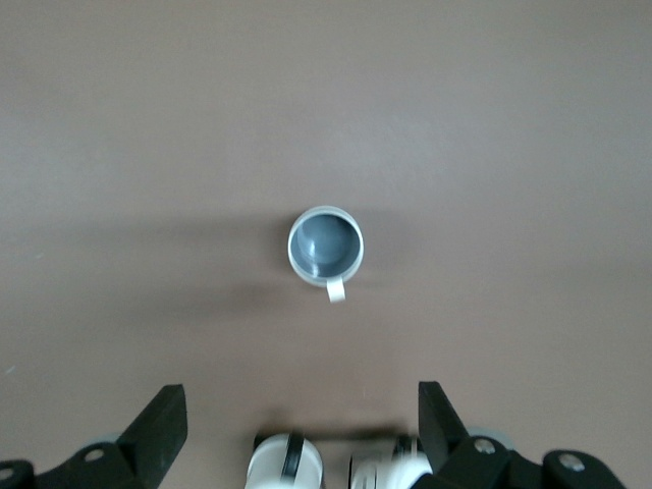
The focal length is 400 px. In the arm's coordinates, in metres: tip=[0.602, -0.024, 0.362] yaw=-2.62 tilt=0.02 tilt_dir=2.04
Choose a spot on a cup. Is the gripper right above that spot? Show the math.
Cup: pixel (325, 246)
Spot straight below the gripper: (317, 256)
Gap right in the image ~ 0.010 m
Gap up in the image ~ 0.013 m
Image right, in the arm's axes = (cos(yaw), sin(yaw)) = (cos(-2.62), sin(-2.62)) = (-0.867, -0.498)
Image up, in the arm's axes = (-sin(yaw), cos(yaw)) = (0.498, -0.867)
Move = gap right * image right + gap up * image up = 0.010 * (-0.867, -0.498) + 0.013 * (0.498, -0.867) = (-0.002, -0.016) m
Goal = tip + move = (0.602, -0.024) + (-0.002, -0.016) = (0.600, -0.040) m
Distance to move = sqrt((-0.002)**2 + (-0.016)**2) = 0.016 m
Lined up (within 0.02 m)? 0.016 < 0.02, so yes
